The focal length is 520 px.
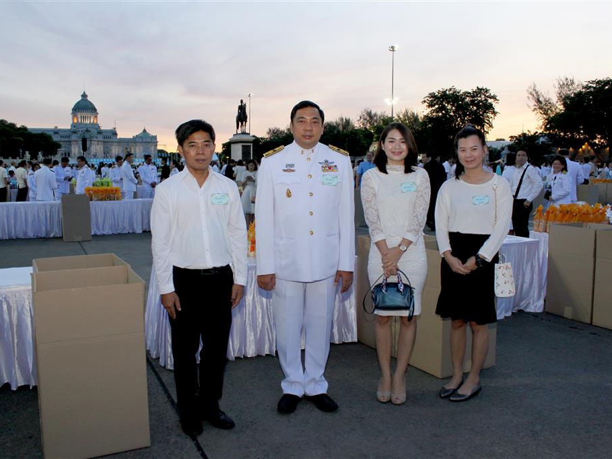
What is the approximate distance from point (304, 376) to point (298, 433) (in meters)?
0.47

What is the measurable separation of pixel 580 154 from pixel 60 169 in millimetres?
41188

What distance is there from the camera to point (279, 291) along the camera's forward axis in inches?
126

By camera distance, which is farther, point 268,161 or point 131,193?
point 131,193

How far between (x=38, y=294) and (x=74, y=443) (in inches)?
31.9

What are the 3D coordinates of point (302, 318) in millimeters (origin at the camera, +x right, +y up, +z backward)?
(-23, -584, -3377)

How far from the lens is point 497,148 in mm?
43805

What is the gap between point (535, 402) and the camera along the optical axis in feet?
11.0

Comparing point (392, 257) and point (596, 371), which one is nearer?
point (392, 257)

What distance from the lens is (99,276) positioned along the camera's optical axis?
9.89 feet

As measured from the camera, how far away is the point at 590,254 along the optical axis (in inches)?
199

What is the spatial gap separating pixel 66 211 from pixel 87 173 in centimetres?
353

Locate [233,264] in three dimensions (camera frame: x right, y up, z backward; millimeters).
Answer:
(-410, -197, -2921)

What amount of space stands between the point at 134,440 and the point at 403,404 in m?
1.64

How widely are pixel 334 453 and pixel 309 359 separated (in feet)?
2.29

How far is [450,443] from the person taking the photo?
2822 mm

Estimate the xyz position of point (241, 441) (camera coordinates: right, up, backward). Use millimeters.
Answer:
(-355, -1164, -2820)

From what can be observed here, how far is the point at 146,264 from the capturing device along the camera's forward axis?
26.7 ft

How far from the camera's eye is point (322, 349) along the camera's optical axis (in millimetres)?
3276

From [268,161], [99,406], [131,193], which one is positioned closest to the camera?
[99,406]

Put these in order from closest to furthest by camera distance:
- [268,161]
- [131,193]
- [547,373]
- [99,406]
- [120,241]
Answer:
[99,406]
[268,161]
[547,373]
[120,241]
[131,193]

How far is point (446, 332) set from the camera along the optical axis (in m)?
3.78

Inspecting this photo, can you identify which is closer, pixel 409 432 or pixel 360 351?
pixel 409 432
